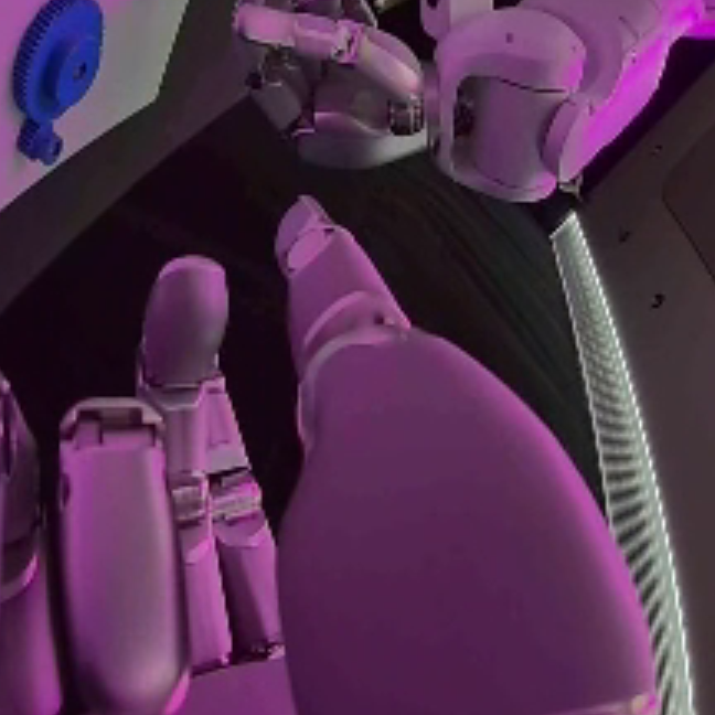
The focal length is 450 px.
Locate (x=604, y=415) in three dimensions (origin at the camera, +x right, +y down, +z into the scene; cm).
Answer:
(110.0, 19.0, 182.5)

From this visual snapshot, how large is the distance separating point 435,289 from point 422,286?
0.227 ft

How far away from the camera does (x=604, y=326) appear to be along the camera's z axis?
209.5 cm

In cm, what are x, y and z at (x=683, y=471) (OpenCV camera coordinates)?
(120.6, 30.9, 138.6)

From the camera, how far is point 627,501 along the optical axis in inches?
59.71

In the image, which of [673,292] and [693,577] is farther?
[673,292]

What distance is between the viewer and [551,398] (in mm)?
1692

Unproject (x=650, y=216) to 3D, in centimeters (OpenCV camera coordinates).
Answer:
(163.5, -63.9, 217.5)

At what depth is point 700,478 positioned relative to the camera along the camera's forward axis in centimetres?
131.9

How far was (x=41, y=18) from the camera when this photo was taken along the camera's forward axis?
156 mm

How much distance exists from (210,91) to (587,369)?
205.8cm

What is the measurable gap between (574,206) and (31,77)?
302.2 cm

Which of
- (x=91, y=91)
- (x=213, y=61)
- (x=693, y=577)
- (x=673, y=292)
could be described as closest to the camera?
(x=91, y=91)

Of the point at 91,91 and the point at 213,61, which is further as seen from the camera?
the point at 213,61

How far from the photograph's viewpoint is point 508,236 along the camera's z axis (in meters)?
2.236

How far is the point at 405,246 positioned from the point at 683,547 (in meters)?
1.248

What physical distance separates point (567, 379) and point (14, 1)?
2.111 metres

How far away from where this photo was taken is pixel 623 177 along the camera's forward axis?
2.534 meters

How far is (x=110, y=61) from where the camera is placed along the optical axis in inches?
9.64

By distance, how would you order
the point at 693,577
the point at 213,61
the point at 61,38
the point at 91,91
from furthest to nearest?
the point at 693,577 → the point at 213,61 → the point at 91,91 → the point at 61,38

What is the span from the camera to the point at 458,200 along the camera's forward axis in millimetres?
1957

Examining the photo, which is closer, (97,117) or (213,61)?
(97,117)

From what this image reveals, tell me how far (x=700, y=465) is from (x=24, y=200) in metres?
1.872
